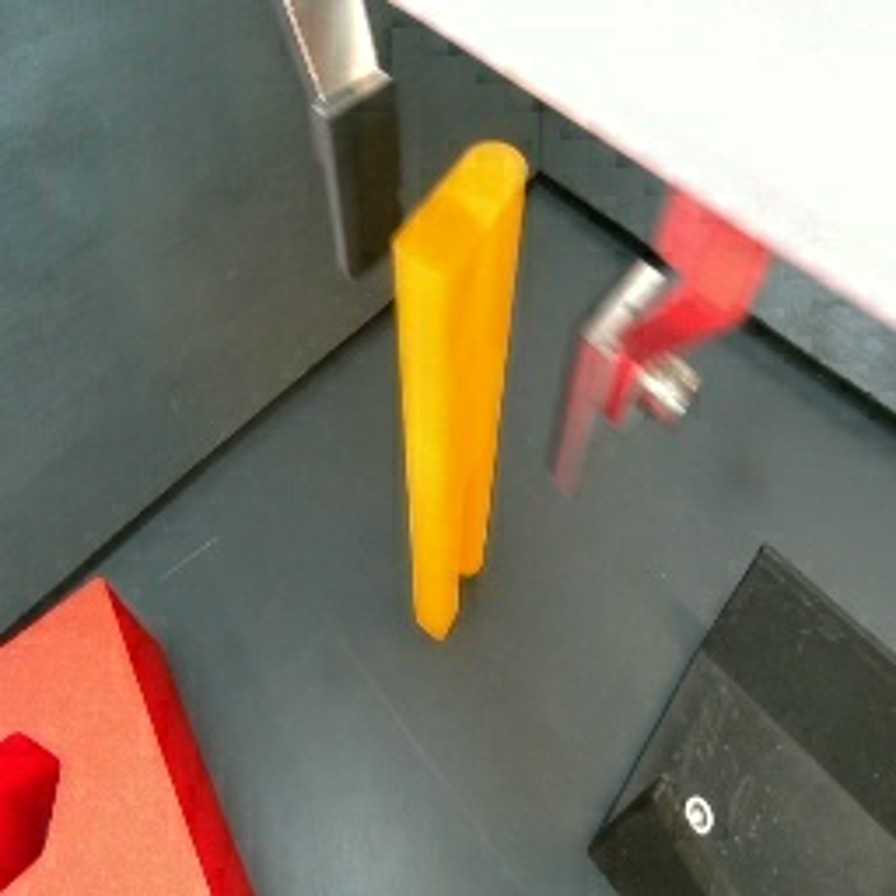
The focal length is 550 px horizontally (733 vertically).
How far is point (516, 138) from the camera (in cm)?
35.4
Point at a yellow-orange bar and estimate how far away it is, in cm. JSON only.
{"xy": [456, 260], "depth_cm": 11.4}
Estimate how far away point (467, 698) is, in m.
0.22
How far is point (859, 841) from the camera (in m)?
0.19
